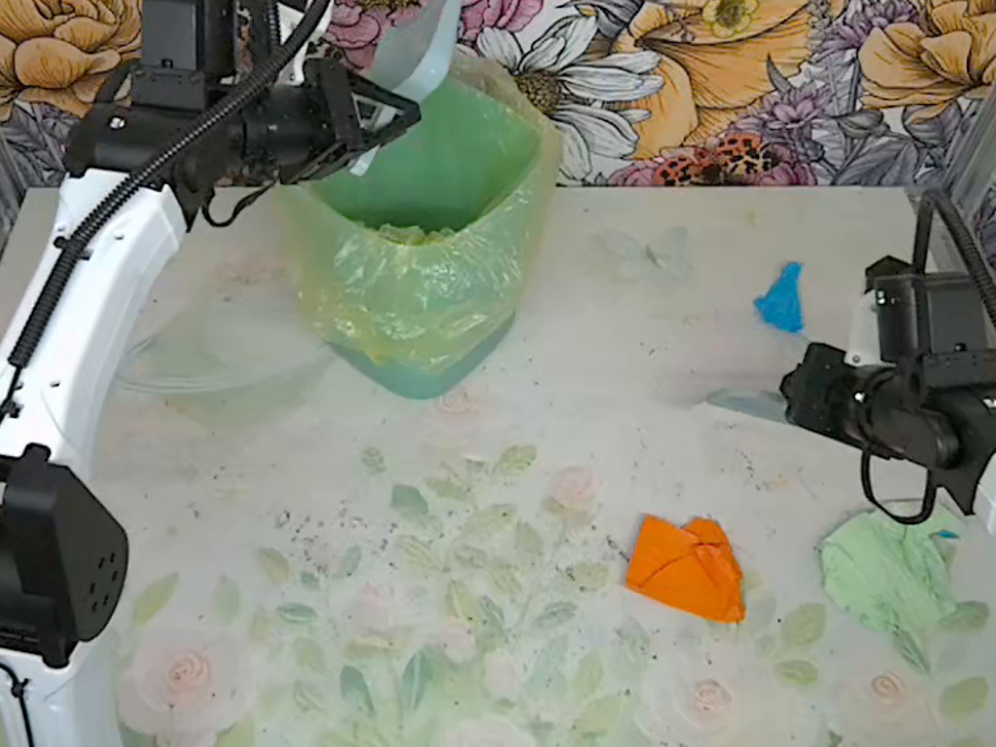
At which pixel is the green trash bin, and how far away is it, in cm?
(421, 296), 83.2 cm
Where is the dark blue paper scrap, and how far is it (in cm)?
(782, 307), 111.5 cm
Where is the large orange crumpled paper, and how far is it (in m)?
(694, 568), 0.922 m
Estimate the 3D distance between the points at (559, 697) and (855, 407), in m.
0.358
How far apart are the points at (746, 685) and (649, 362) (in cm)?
34.7
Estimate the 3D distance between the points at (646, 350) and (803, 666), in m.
0.355
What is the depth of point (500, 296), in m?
0.843
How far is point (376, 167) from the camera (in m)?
0.752
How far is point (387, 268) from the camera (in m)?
0.831
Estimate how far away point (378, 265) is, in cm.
82.9
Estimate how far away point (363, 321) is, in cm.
85.2
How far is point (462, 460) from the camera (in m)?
0.999
